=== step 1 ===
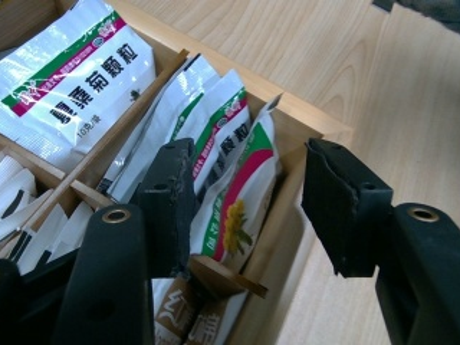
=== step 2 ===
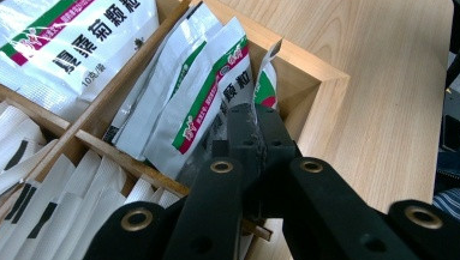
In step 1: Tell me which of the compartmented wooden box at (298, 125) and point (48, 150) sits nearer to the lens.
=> point (48, 150)
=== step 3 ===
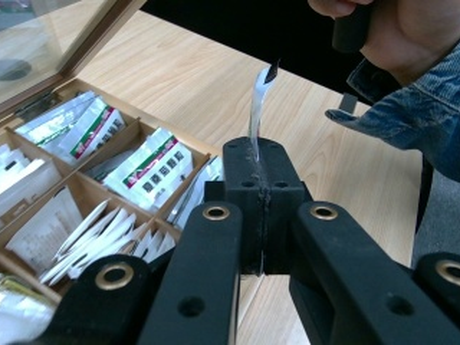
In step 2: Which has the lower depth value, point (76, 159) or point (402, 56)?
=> point (76, 159)
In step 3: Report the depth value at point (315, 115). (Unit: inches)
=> ~17.5 inches
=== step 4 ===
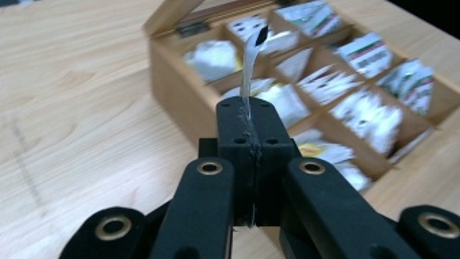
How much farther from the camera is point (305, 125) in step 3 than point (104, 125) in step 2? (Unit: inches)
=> 13.1 inches
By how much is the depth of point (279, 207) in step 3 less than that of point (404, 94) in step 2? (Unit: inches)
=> 5.7 inches
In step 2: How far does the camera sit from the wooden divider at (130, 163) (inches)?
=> ~3.2 inches
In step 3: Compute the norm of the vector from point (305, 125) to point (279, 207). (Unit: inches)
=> ~14.1 inches
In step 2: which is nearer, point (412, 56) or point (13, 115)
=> point (13, 115)
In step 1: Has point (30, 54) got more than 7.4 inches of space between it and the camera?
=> no
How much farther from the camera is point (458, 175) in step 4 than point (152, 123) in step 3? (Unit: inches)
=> 2.3 inches
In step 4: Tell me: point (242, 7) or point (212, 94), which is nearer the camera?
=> point (212, 94)
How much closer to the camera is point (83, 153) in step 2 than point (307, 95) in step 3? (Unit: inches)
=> 15.3 inches
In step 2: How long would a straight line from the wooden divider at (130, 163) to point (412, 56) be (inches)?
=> ~11.3 inches
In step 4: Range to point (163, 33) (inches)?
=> ~10.7 inches
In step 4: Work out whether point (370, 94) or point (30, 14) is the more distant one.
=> point (30, 14)
